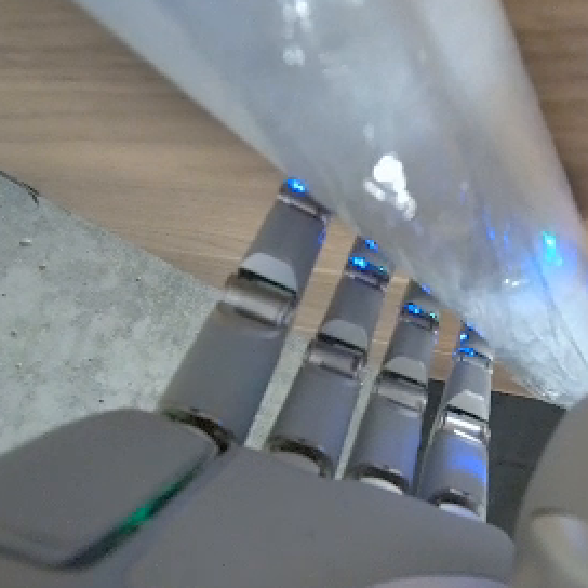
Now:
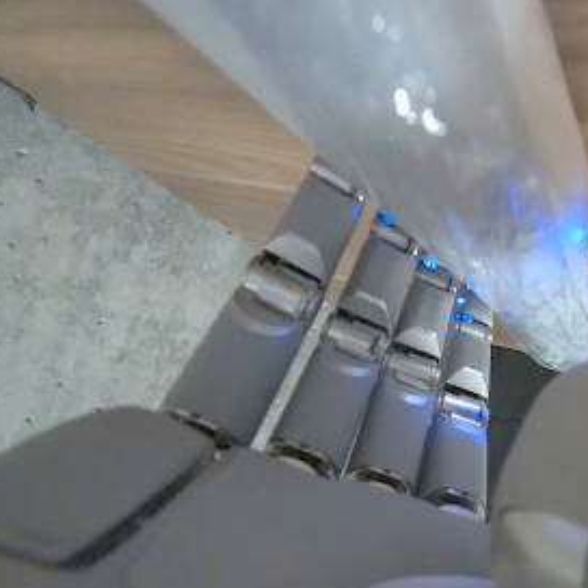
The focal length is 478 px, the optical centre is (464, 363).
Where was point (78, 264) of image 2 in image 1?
[80, 346]
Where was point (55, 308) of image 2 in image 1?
[56, 391]
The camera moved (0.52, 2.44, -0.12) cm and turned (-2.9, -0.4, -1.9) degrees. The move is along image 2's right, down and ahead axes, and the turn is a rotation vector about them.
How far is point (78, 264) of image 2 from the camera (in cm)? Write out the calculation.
Match in image 1: (80, 346)
Lens distortion: small, but non-square pixels can throw off triangulation
Estimated depth ≈ 30.4 cm
